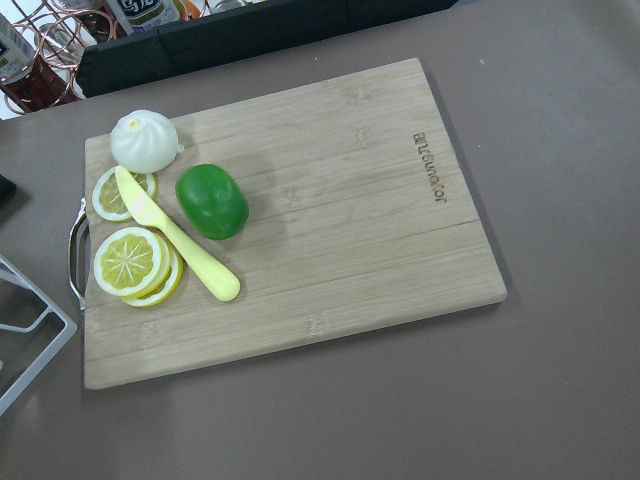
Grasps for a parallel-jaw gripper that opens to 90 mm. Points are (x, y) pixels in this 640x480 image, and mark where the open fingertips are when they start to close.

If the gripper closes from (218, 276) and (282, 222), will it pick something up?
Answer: No

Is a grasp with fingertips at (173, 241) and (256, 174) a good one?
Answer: Yes

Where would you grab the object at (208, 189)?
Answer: [[183, 236], [249, 183]]

